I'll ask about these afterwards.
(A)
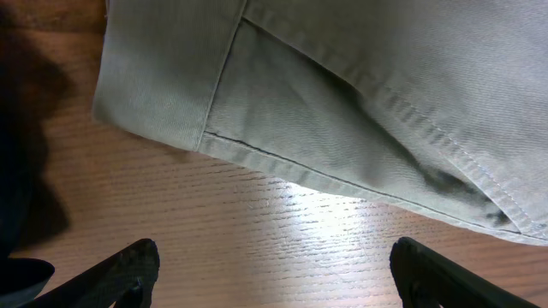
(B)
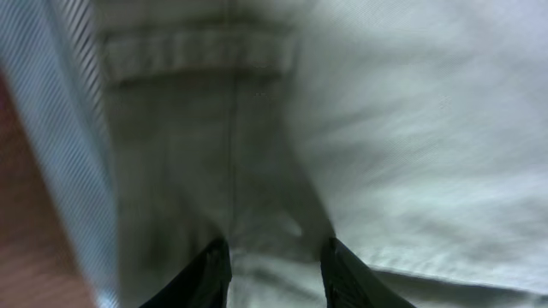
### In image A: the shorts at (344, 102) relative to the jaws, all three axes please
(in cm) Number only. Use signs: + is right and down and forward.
[2.7, -4.3, 3.6]

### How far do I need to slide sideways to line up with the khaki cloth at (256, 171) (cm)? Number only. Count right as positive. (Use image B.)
-0.6

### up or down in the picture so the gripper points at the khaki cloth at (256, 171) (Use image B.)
up

